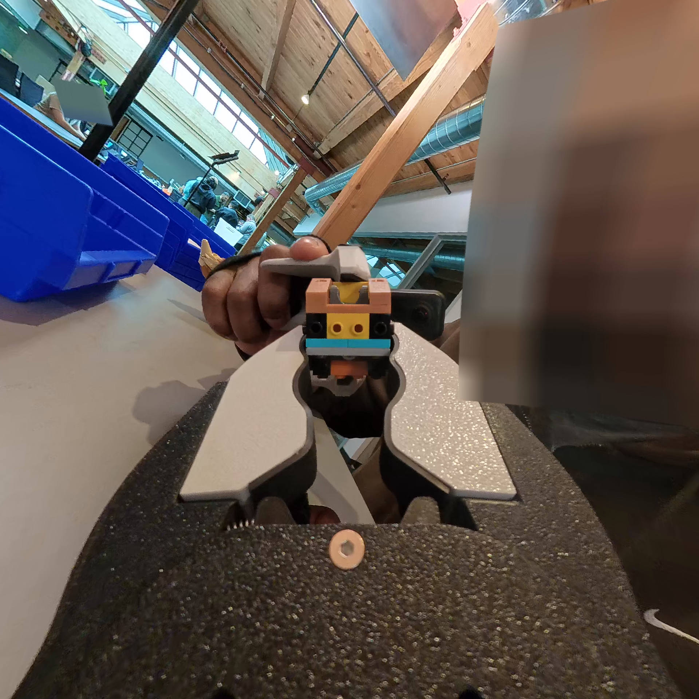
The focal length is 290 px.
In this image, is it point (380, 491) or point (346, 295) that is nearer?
point (346, 295)

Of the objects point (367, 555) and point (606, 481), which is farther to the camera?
point (606, 481)

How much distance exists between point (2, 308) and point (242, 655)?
28.8cm

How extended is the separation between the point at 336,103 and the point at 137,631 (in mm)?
5527

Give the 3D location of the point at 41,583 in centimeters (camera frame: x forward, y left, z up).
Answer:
(10.3, 10.8, -8.2)

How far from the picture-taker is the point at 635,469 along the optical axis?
0.221 metres

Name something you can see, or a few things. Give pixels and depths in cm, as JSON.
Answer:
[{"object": "desk", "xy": [75, 370], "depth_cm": 19.8}, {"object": "model", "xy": [347, 325], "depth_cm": 11.4}]

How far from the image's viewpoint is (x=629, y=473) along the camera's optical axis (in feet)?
0.728

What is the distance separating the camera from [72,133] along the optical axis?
3446 millimetres

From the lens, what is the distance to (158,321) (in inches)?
13.90

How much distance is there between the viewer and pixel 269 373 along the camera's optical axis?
0.096 meters

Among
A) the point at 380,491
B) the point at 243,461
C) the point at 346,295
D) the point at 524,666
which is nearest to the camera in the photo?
the point at 524,666

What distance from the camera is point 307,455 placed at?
72 mm

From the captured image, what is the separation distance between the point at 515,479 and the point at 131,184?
0.948 metres

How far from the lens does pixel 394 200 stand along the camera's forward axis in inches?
188.46

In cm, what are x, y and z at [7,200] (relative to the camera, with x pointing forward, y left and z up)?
(19.3, 22.5, 9.8)

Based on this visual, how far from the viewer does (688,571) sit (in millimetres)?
181

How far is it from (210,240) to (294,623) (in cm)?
100.4
